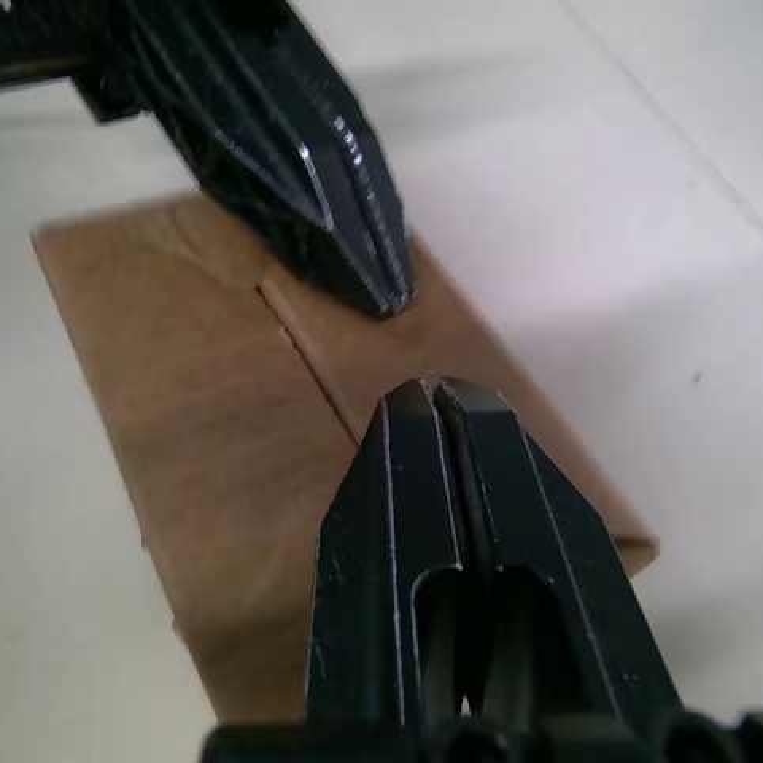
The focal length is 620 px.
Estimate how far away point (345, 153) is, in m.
0.11
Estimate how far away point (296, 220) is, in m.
0.11
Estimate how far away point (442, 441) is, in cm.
8.1
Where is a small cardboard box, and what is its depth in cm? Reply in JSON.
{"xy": [237, 382], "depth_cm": 11.0}
